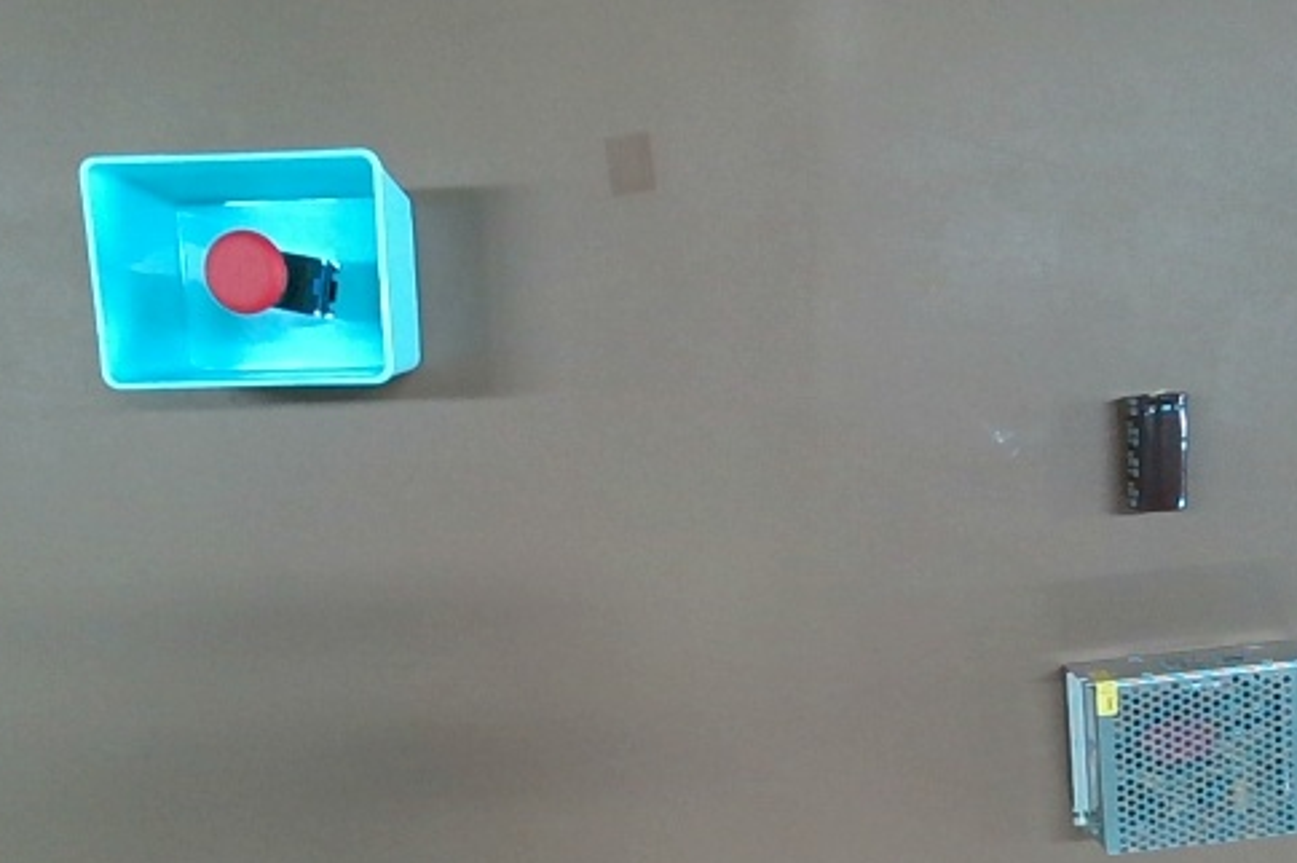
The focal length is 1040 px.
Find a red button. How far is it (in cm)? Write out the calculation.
Pixel: (245, 266)
Edge pixels: (245, 231), (245, 312)
Apparent size = 312 - 231 = 81 px
Real size: about 3.7 cm
Distance = focal length * real size / apparent size = 1040 * 3.7 / 81 = 47.5 cm
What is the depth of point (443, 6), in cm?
53.5
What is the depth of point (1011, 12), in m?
0.53
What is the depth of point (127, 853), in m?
0.62
